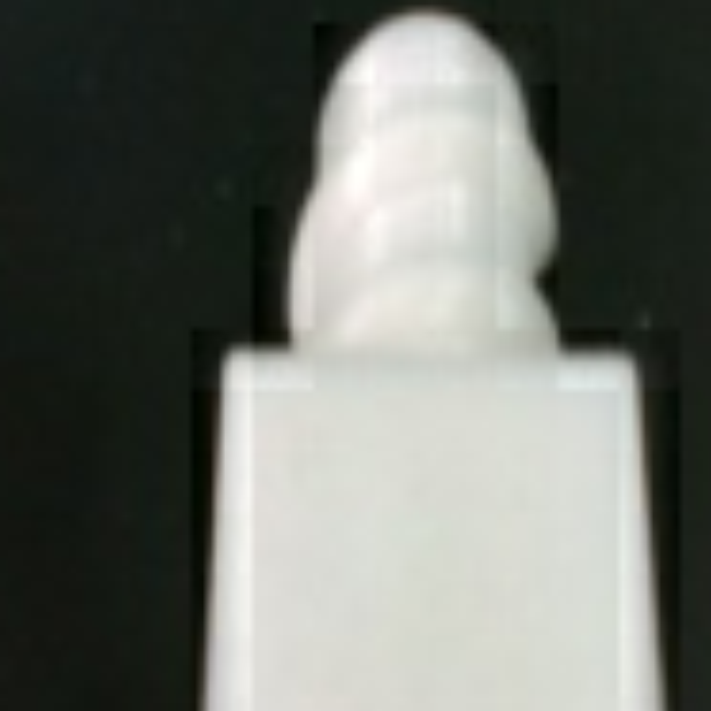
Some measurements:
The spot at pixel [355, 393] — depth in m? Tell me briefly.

Approximately 0.082 m.

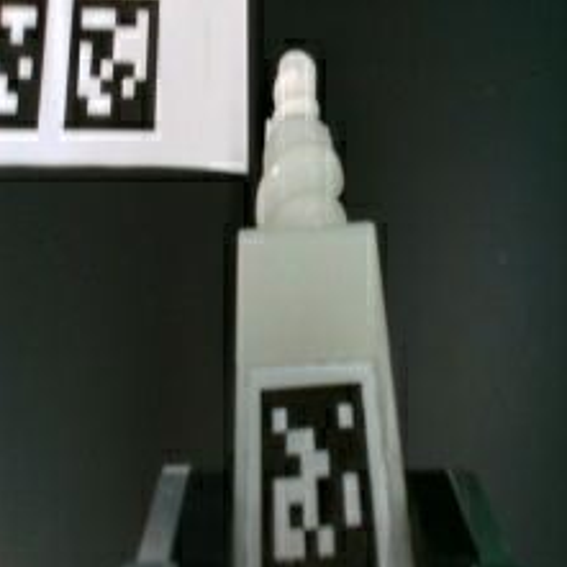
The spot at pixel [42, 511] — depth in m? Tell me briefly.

Approximately 0.190 m.

